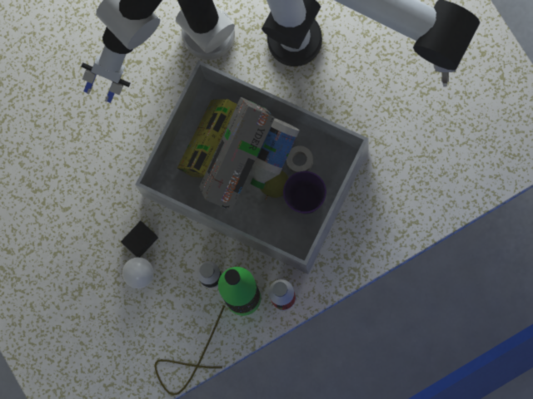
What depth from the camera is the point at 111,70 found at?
368.8 cm

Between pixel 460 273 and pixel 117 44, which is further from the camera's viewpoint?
pixel 460 273

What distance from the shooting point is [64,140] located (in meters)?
3.99

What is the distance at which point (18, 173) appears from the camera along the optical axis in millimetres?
3978

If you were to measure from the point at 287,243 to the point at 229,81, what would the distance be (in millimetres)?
369

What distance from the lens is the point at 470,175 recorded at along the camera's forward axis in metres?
3.92

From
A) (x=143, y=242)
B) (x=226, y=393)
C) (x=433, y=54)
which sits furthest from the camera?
(x=226, y=393)

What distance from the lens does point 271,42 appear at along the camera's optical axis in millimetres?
3965

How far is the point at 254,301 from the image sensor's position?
3784 millimetres

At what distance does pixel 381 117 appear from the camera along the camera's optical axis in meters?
3.95

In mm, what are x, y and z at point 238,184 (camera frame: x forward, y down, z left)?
(3713, -31, 57)

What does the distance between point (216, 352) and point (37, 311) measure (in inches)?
15.65

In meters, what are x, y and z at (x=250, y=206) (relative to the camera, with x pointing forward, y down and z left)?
(3.929, 0.015, 0.035)

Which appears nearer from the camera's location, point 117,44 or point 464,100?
point 117,44

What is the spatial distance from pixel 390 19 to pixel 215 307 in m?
0.83

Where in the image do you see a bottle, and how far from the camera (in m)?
(273,152), 3.812 m

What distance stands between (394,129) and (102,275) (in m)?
0.70

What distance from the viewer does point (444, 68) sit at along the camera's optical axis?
3543mm
